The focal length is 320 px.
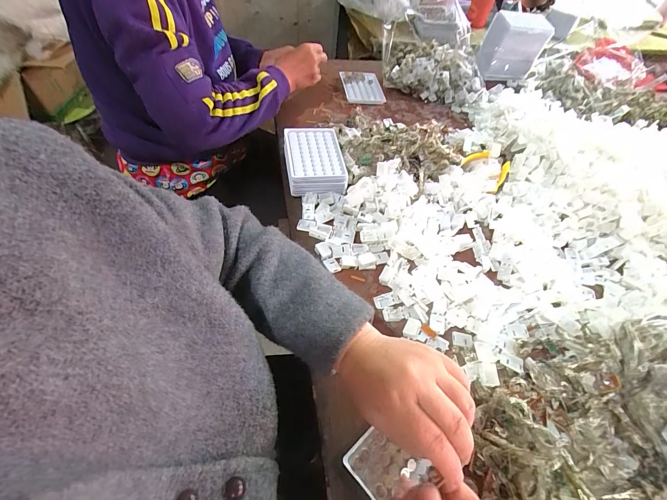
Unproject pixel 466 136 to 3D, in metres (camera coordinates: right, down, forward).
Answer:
(0.279, -0.237, 0.666)

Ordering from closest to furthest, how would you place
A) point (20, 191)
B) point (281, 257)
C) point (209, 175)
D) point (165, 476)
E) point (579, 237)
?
point (20, 191) → point (165, 476) → point (281, 257) → point (579, 237) → point (209, 175)

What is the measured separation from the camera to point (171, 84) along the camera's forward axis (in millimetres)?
473

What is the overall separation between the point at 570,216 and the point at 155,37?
0.73 meters

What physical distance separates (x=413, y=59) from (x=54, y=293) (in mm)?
857

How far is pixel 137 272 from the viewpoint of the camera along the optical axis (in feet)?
0.70

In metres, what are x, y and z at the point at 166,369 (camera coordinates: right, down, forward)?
(-0.114, 0.081, 0.217)

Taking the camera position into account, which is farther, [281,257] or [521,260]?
[521,260]

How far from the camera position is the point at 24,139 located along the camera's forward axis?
0.599 ft

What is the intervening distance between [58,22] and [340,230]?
106.4cm

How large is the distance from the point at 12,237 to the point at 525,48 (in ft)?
3.75

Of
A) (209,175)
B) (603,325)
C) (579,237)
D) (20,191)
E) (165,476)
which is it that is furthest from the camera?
(209,175)

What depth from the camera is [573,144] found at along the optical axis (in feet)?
2.17

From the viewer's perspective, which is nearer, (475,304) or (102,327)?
(102,327)

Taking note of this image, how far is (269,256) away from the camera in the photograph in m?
0.32

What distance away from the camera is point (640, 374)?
34.6 cm

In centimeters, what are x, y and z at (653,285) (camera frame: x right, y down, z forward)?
(51.0, 5.7, 50.7)

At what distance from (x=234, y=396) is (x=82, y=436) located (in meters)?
0.10

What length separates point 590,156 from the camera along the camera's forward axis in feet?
2.11

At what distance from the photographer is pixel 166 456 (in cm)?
21.5

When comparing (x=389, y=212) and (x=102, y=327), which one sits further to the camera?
(x=389, y=212)

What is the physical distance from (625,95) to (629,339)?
0.84 meters

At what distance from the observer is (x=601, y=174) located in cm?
61.3
